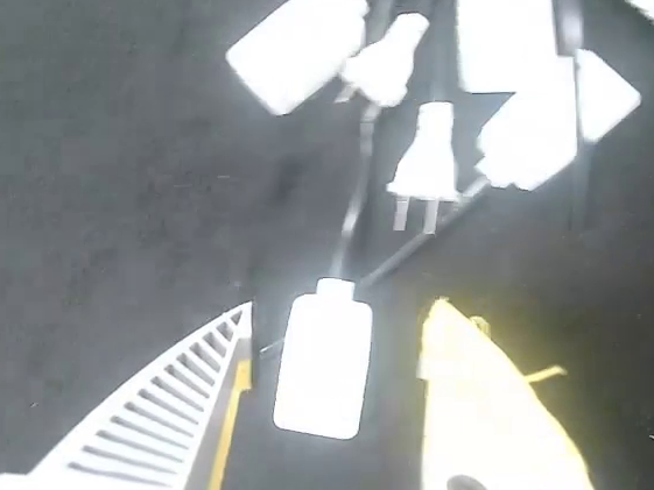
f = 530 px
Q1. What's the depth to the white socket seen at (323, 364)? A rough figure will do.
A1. 182 mm.

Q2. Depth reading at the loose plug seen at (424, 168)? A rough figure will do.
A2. 196 mm.

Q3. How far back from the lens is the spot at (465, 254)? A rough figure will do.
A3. 202 mm.

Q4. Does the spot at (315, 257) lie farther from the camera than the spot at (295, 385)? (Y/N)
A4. Y.

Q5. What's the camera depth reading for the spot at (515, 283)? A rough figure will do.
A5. 198 mm.

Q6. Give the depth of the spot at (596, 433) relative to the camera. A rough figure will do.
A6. 188 mm.

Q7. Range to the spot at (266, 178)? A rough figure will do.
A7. 217 mm.

